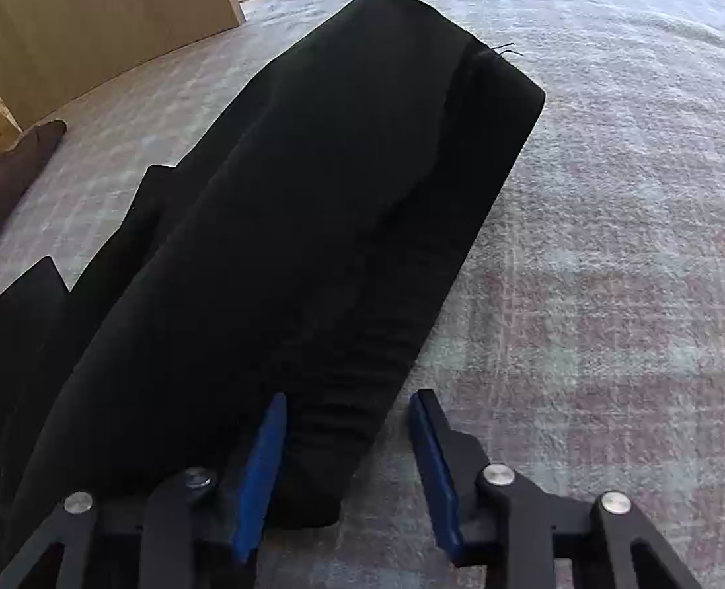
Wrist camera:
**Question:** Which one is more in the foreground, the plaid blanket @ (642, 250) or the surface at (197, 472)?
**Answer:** the surface at (197, 472)

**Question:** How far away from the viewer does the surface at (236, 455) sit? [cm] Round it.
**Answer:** 9 centimeters

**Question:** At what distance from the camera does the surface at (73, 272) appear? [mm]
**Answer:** 230 millimeters

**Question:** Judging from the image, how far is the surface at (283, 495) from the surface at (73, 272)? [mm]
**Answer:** 224 millimeters

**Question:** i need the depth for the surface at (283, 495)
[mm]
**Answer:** 112 millimeters

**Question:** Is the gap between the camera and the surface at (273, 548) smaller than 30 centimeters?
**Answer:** yes

